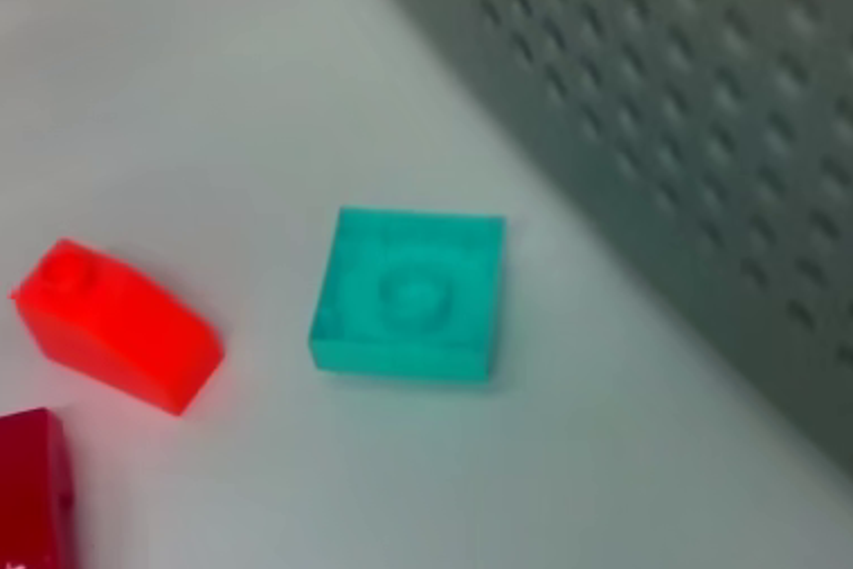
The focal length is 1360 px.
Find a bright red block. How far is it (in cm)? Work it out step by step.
Position in the image: (120, 322)
Edge pixels: (26, 279), (211, 372)
Apparent size = sqrt((211 - 26)**2 + (372 - 279)**2) = 207 px
Real size ~ 3.5 cm
Depth = focal length * real size / apparent size = 1360 * 3.5 / 207 = 23.0 cm
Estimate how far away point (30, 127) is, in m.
0.289
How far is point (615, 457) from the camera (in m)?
0.235
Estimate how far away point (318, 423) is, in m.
0.244
